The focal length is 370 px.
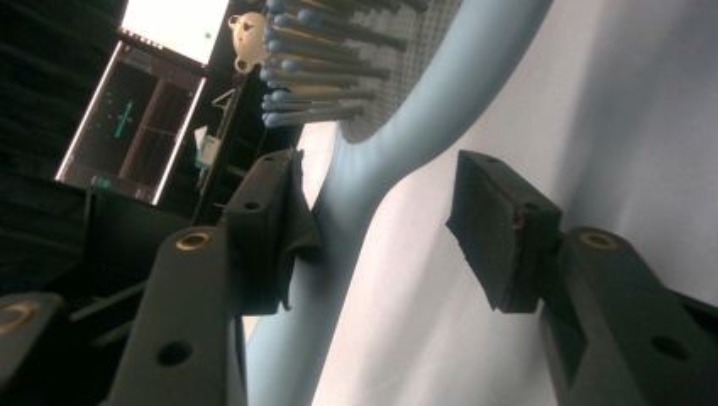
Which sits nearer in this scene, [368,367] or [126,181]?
[368,367]

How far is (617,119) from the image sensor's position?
98mm

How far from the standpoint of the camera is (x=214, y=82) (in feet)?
5.399

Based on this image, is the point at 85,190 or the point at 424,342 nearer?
the point at 424,342

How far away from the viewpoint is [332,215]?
0.313 ft

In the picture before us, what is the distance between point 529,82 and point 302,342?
11.7 centimetres

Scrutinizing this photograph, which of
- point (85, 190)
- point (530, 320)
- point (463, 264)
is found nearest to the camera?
point (530, 320)

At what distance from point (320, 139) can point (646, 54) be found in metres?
0.292

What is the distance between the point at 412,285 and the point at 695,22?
0.118 meters

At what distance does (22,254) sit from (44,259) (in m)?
0.087

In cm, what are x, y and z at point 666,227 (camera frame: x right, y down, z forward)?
(6.7, 0.5, 7.9)

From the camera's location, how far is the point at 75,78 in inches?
66.63

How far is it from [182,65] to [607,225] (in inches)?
72.15

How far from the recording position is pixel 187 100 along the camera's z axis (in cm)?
158.9

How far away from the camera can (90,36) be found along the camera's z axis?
1706 mm

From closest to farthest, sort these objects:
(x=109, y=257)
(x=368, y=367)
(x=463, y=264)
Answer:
(x=463, y=264)
(x=368, y=367)
(x=109, y=257)

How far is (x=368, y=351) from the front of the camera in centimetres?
16.7

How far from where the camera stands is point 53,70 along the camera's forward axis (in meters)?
1.671

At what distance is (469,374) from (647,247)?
6.2 centimetres

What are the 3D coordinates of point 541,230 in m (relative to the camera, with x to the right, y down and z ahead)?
(0.037, 0.005, 0.076)

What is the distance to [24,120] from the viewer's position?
1.650 meters

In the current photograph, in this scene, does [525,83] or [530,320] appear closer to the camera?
[530,320]

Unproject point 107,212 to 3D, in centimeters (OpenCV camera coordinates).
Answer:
(-104.0, 2.8, 148.6)
